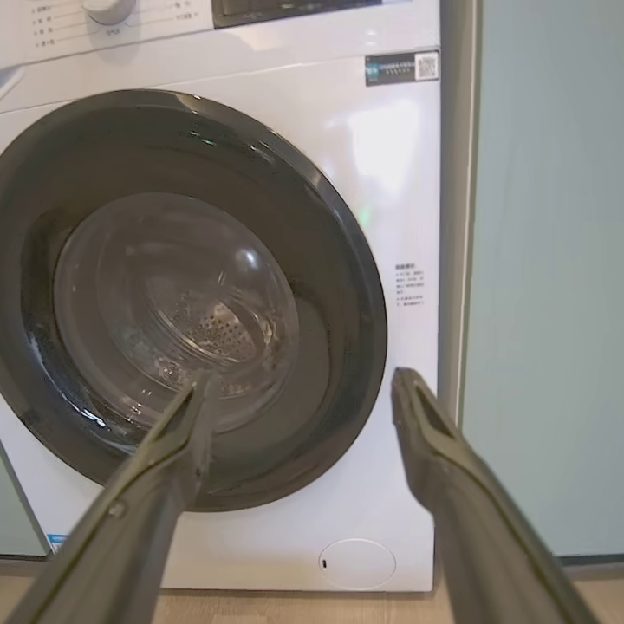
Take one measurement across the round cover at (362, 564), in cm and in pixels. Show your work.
Real size ≈ 10.9 cm
Opposite edges: (321, 564), (395, 564)
Apparent size = 395 − 321 = 74 px
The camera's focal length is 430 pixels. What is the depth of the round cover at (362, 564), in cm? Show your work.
Distance from the camera = focal length × real size ÷ apparent size = 430 × 10.9 ÷ 74 = 63.3 cm
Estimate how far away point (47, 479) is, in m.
0.610
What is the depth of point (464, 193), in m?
0.447
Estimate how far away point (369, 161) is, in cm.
43.0
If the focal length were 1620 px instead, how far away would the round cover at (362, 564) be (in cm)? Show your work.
Distance from the camera = focal length × real size ÷ apparent size = 1620 × 10.9 ÷ 74 = 238.6 cm
